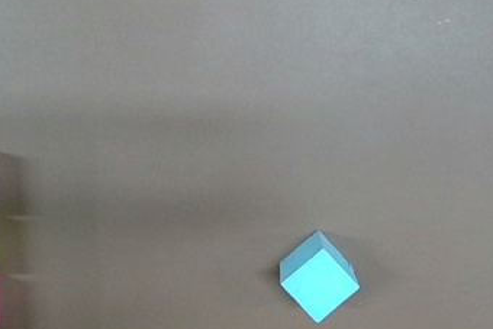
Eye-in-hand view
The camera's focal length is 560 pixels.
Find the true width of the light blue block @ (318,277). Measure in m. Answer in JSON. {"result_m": 0.064}
